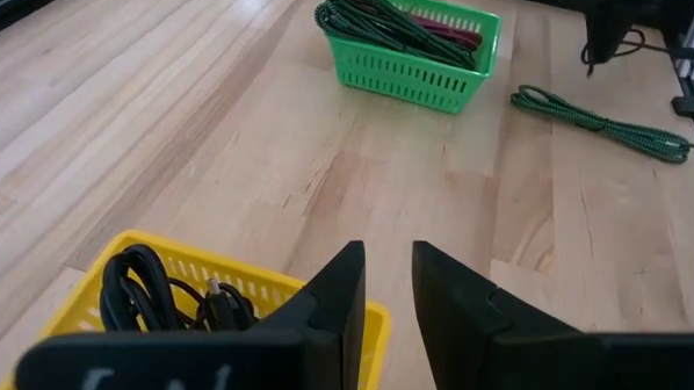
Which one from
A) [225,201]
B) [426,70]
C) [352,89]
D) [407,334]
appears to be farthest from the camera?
[352,89]

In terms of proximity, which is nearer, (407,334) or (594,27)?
(407,334)

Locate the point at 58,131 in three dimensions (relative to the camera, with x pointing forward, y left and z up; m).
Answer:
(0.322, 0.245, 0.054)

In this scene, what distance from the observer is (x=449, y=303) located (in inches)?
2.89

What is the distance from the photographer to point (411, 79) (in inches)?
13.55

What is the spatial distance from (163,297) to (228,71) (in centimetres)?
28.4

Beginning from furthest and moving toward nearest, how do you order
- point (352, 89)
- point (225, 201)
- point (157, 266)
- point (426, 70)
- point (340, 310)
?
point (352, 89) > point (426, 70) > point (225, 201) > point (157, 266) > point (340, 310)

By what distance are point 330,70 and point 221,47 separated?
0.123m

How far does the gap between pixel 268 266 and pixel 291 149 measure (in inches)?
4.36

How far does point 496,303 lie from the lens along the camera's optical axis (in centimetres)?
6.7

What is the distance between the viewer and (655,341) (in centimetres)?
3.4

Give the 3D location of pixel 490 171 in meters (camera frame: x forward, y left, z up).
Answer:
(0.324, -0.125, 0.021)

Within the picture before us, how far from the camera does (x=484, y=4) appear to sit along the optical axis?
1.659 feet

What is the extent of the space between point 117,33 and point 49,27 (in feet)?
0.234

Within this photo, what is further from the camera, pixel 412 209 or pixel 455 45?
pixel 455 45

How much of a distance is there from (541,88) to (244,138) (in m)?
0.316

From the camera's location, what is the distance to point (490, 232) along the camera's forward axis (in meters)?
0.286

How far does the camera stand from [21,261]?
0.253 metres

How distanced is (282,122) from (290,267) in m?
0.145

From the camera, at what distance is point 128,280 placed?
0.157 m

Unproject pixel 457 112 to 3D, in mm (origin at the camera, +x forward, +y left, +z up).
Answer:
(362, -108, 80)

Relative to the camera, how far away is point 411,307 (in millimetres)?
248

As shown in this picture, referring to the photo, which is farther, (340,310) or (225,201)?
(225,201)
